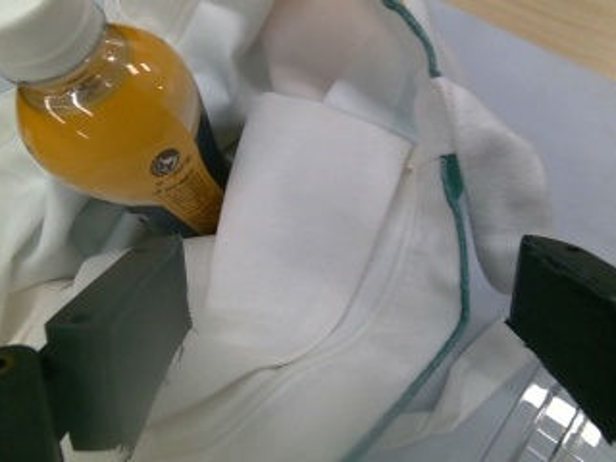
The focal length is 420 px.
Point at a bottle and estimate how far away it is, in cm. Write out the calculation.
Position in the image: (110, 114)
Edge pixels: (51, 172), (131, 27)
Span in the image = √((131 − 51)² + (172 − 27)²) = 166 px
True span ≈ 5.3 cm
Distance = focal length × true span ÷ span in the image = 420 × 5.3 ÷ 166 = 13.4 cm
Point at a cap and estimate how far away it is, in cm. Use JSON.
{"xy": [37, 35], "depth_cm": 10.0}
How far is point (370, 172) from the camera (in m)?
0.156
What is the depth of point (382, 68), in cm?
18.2
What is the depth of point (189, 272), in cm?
17.4
